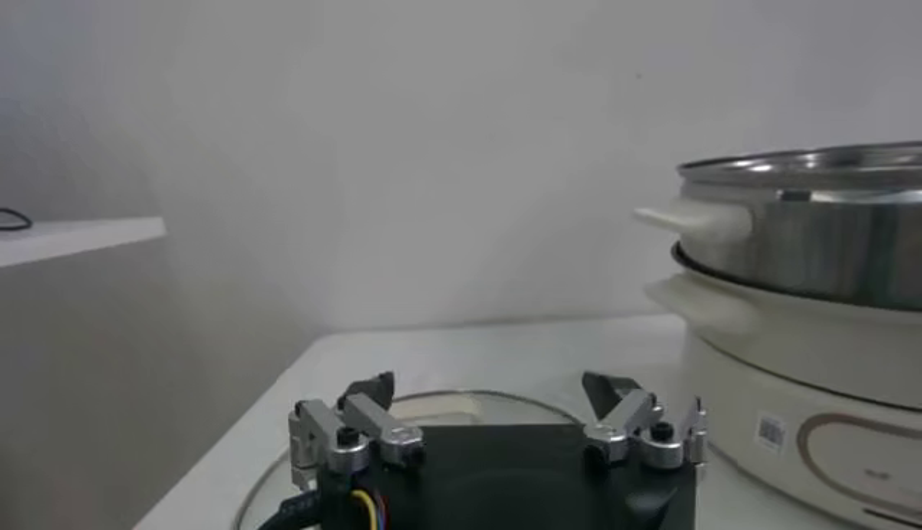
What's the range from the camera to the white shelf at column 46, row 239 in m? 0.383m
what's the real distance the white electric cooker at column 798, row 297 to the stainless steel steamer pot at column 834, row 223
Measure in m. 0.046m
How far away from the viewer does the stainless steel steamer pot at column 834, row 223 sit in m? 0.254m
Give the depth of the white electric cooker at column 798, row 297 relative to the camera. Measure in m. 0.273m
